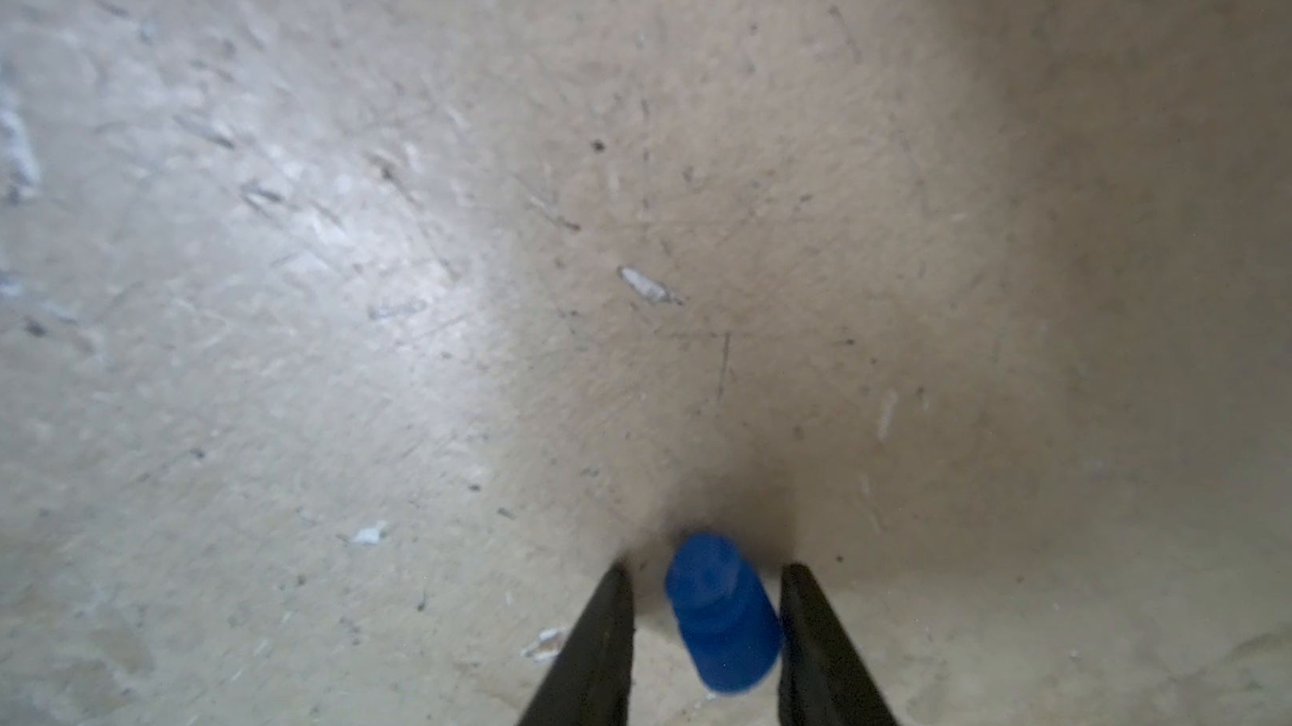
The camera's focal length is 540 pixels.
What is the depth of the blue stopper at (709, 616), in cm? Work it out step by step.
Real size ≈ 1.5 cm
Opposite edges: (679, 631), (765, 591)
Apparent size = sqrt((765 - 679)^2 + (631 - 591)^2) = 95 px
Distance from the camera = focal length * real size / apparent size = 540 * 1.5 / 95 = 8.5 cm
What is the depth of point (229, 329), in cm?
6.9
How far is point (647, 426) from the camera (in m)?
0.08
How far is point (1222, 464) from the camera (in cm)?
10.0
